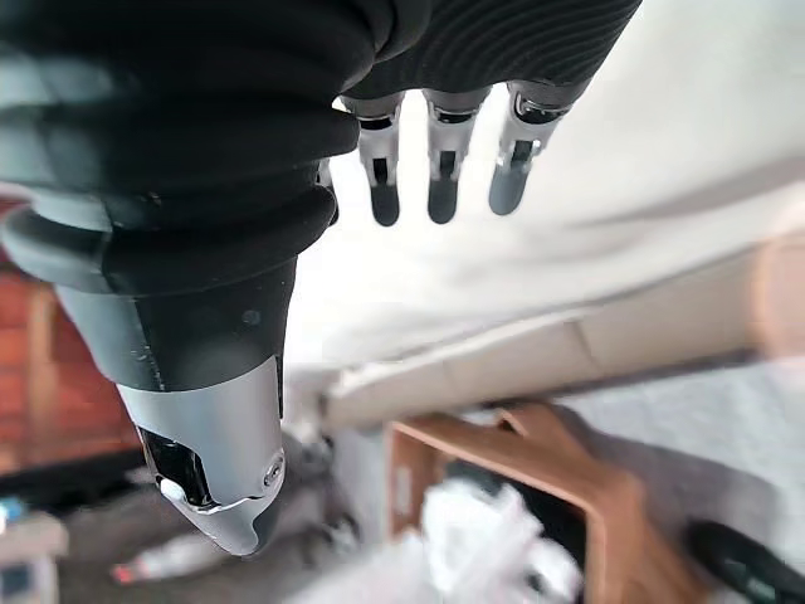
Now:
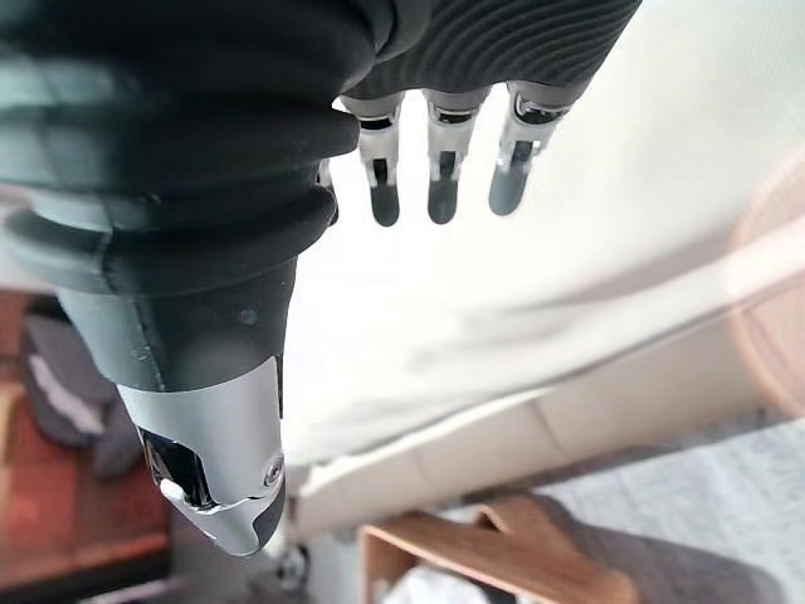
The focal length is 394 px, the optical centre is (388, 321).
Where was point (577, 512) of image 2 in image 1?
[594, 422]
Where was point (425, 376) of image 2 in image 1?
[468, 291]
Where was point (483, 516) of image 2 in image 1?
[503, 420]
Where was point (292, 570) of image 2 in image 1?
[320, 457]
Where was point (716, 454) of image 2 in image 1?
[747, 378]
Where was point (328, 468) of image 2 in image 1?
[359, 373]
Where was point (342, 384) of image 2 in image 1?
[382, 296]
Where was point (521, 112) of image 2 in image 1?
on the gripper
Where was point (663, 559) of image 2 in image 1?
[672, 466]
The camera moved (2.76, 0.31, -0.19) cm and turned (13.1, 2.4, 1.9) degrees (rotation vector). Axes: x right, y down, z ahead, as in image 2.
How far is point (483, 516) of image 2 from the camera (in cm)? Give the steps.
Match in image 1: (503, 420)
Lens distortion: small
With the camera's turn undone = (503, 420) rotated by (-13.1, -2.4, -1.9) degrees = (500, 518)
Disparity in x = 500 - 483 = 17 px
Pixels from centre = 500 - 388 = 112 px
Depth = (focal length * move right - pixels from centre * move ahead) / disparity = (394 * 2.76 - 112 * (-0.19)) / 17 = (1087.44 - (-21.28)) / 17 = 1108.72 / 17 = 65.2 cm
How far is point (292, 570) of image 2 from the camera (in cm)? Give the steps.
Match in image 1: (320, 457)
Lens distortion: small
With the camera's turn undone = (320, 457) rotated by (-13.1, -2.4, -1.9) degrees = (300, 573)
Disparity in x = 300 - 292 = 8 px, too small to triangulate
Estimated depth ~ 125.3 cm
